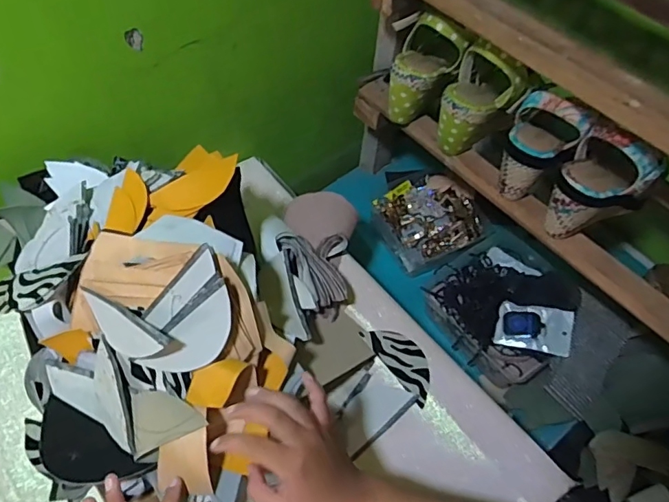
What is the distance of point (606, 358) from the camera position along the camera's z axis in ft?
2.50

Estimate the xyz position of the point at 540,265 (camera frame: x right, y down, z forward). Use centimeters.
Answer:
(32.4, 2.3, 84.2)

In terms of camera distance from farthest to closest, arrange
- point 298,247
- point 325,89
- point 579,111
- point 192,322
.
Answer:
1. point 325,89
2. point 298,247
3. point 579,111
4. point 192,322

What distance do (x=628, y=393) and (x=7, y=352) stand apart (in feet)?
2.76

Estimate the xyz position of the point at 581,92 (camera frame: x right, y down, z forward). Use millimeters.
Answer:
(235, -152, 516)

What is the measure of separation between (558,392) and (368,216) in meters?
0.41

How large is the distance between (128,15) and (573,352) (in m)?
0.70

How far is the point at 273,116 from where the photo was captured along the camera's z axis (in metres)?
0.81

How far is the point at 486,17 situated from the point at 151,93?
1.272 ft

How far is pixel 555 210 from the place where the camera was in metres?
0.61

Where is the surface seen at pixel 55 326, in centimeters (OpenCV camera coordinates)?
(-27.1, 7.3, 48.1)

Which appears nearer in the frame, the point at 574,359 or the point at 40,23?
the point at 40,23

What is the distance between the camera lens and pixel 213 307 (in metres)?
0.46

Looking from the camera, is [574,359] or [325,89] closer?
[574,359]

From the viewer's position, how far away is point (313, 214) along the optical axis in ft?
2.33

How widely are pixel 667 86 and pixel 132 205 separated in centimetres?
75.1

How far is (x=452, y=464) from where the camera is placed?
601 millimetres

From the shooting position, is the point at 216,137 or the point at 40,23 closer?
the point at 40,23

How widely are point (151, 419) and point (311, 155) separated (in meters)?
0.58

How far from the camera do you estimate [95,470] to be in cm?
44.4

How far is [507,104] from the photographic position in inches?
24.86

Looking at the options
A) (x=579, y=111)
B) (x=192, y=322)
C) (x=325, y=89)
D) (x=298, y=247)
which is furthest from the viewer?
(x=325, y=89)

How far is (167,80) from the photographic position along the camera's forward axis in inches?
24.16
